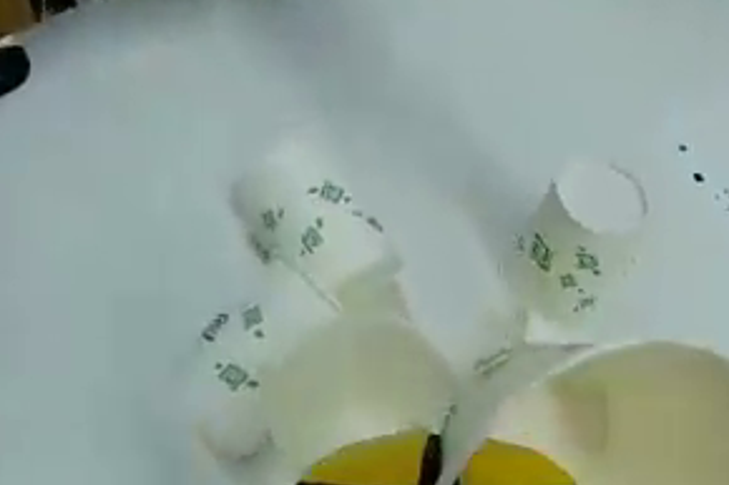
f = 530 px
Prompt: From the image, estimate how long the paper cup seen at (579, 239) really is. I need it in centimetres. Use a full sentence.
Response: In the real world, the longest dimension of the paper cup seen at (579, 239) is about 9.3 centimetres.

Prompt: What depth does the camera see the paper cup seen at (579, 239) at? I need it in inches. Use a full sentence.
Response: Along the camera's viewing axis, the paper cup seen at (579, 239) is 10.2 inches out.

